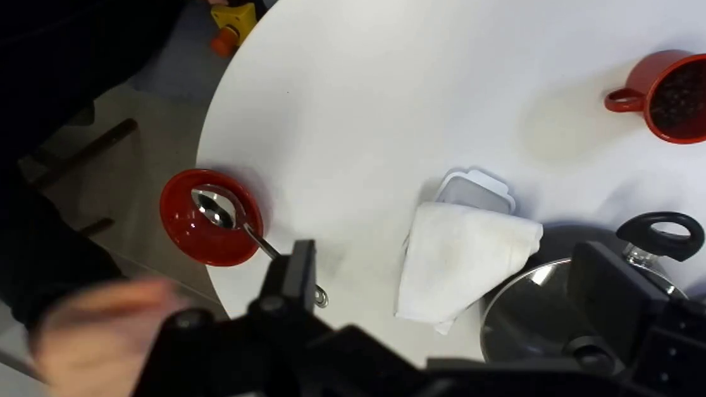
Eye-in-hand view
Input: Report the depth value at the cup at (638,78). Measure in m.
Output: It's roughly 0.529 m from the lens.
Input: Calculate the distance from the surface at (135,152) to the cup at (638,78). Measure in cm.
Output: Roughly 161.5 cm.
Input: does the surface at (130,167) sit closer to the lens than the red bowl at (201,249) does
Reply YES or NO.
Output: NO.
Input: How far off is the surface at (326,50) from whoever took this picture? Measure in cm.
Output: The depth is 61.8 cm.
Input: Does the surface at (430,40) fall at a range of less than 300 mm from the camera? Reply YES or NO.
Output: NO.
